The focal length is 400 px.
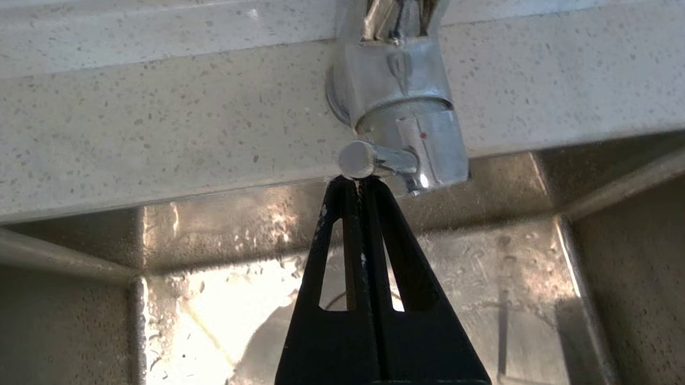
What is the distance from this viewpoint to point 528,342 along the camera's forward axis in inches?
16.72

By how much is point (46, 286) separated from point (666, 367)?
19.90 inches

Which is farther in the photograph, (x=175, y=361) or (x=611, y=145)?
(x=175, y=361)

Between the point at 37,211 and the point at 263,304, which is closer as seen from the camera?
the point at 37,211

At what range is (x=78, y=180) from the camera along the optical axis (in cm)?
23.3

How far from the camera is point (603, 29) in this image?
287 mm

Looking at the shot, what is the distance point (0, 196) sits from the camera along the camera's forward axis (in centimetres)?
22.7

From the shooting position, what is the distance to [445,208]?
0.388 m

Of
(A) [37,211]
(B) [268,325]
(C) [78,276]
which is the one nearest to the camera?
(A) [37,211]

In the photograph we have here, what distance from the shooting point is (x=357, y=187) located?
5.21 inches

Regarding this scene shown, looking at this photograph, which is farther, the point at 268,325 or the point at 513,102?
the point at 268,325

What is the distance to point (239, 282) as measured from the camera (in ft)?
1.411

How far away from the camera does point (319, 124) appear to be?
25.3cm

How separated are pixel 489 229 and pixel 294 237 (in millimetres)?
223

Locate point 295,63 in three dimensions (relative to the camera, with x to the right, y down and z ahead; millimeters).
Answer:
(-31, -84, 263)

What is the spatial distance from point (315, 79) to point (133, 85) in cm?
11.8

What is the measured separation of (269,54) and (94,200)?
142 mm

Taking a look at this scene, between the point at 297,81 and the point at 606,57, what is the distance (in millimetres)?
209

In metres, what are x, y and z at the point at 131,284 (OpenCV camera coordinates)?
(-0.221, 0.096, 0.406)

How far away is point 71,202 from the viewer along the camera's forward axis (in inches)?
8.98

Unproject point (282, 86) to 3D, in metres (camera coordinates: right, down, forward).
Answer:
(-0.039, -0.068, 0.259)

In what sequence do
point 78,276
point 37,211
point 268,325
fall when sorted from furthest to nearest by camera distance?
1. point 268,325
2. point 78,276
3. point 37,211

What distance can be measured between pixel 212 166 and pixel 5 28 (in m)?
0.145
